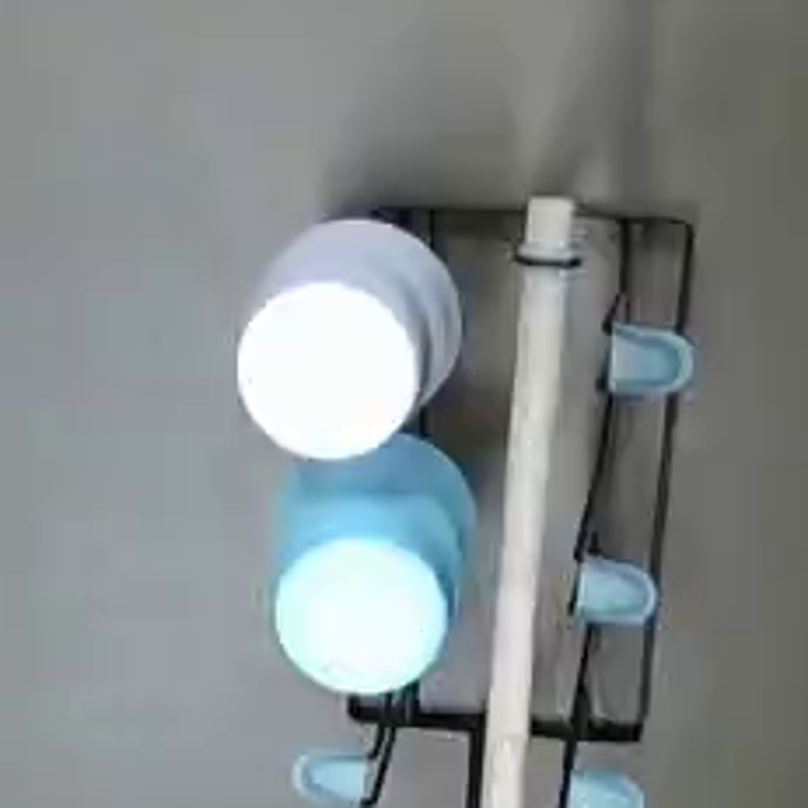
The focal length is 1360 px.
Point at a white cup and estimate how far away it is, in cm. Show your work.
Position in the image: (355, 344)
Endpoints: (273, 266), (414, 407)
Size in the image = √((414 − 273)² + (407 − 266)²) = 199 px
Real size ≈ 6.3 cm
Depth = focal length × real size ÷ size in the image = 1360 × 6.3 ÷ 199 = 43.1 cm
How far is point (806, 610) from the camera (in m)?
0.590
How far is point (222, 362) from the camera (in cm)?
58.3
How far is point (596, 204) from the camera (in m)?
0.558
